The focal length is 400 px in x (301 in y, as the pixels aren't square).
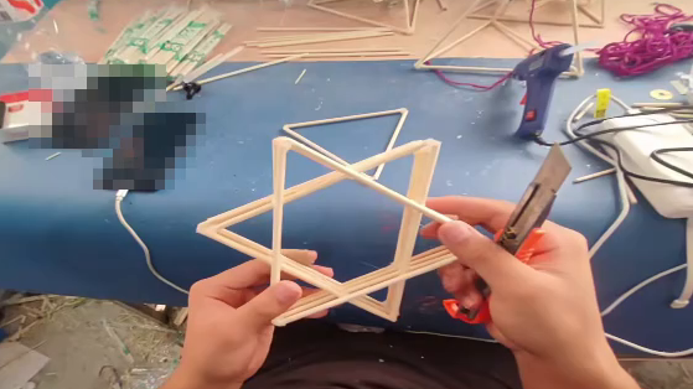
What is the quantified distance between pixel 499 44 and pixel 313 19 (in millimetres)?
271

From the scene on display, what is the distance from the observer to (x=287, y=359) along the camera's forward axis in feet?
1.518

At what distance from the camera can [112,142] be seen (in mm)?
450

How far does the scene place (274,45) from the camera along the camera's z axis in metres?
0.624

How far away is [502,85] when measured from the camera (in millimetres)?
553

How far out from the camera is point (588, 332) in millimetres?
217

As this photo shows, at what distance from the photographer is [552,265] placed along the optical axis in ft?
0.748

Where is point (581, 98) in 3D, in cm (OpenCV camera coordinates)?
(26.7, -13.6, 54.2)

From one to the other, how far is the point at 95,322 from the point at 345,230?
1.160 m

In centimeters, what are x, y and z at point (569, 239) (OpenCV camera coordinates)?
(12.3, 3.7, 23.7)

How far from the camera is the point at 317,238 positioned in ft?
1.299

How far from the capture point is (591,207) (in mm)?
416

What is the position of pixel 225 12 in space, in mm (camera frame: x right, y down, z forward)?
(-194, -360, 695)

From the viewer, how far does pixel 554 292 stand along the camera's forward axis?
20.9 centimetres

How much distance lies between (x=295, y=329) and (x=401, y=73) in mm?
489

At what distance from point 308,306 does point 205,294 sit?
7.7 centimetres
